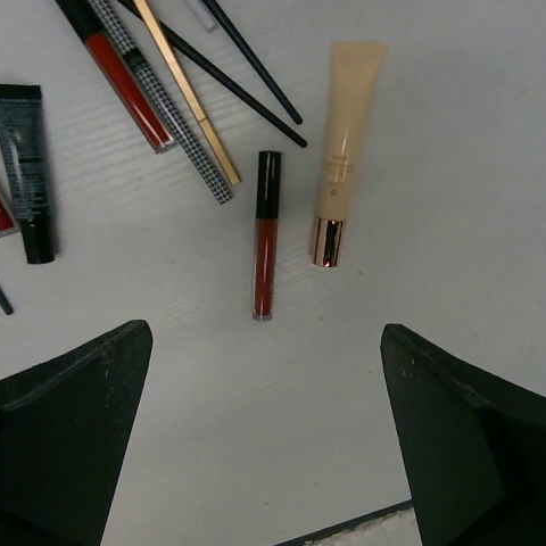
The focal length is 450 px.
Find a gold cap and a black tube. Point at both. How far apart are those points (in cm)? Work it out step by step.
Gold cap: pixel (328, 243), depth ≈ 26.6 cm
Black tube: pixel (23, 165), depth ≈ 23.6 cm
Difference in the image plane ≈ 17.1 cm
Depth difference = 26.6 - 23.6 = 3.0 cm
Distance = √(difference in the image plane² + depth difference²) = √(17.1² + 3.0²) = 17.4 cm
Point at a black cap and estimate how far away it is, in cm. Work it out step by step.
Position in the image: (269, 185)
Edges: (267, 219), (270, 152)
Apparent span = √((270 - 267)² + (219 - 152)²) = 67 px
Physical span ≈ 3.8 cm
Distance = focal length · physical span / apparent span = 450 · 3.8 / 67 = 25.5 cm
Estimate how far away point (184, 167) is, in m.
0.259
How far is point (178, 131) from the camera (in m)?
0.247
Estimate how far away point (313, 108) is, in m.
0.255
